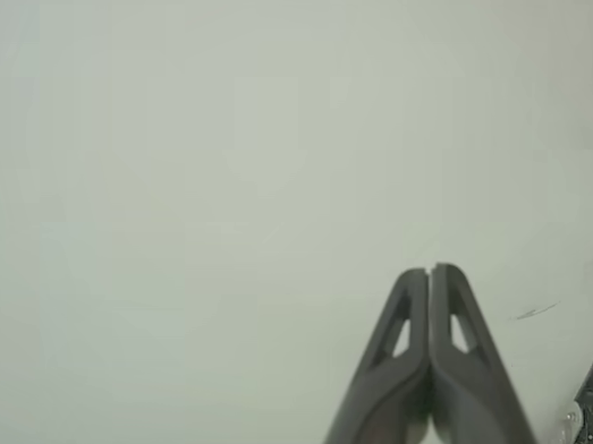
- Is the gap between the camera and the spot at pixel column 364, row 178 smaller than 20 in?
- no
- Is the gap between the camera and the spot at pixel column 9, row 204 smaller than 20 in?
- no
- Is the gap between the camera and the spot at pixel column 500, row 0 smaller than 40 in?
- yes
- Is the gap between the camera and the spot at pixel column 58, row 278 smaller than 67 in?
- yes
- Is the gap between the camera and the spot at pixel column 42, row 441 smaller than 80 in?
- yes
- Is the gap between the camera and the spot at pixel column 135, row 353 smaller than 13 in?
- no
